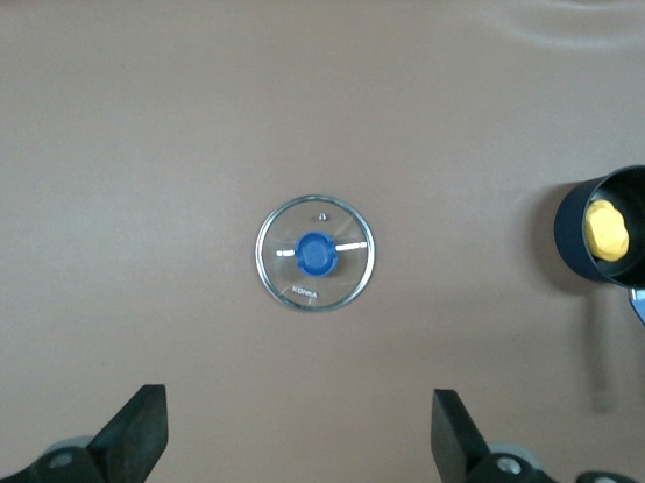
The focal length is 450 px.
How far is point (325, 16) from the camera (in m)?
0.676
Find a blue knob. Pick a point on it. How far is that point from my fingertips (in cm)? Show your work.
Where the fingertips would meet: pixel (300, 415), depth ~ 16.4 cm
Blue knob: pixel (316, 251), depth ~ 60.9 cm
Ahead = object depth - fingertip depth = 60.9 - 16.4 = 44.5 cm
Right of the fingertips ~ -0.6 cm
Down from the fingertips ~ -5.3 cm
Total distance = sqrt(ahead**2 + right**2 + down**2) = sqrt(44.5**2 + (-0.6)**2 + (-5.3)**2) = 44.8 cm
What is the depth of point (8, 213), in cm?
64.8
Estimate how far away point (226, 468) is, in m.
0.654
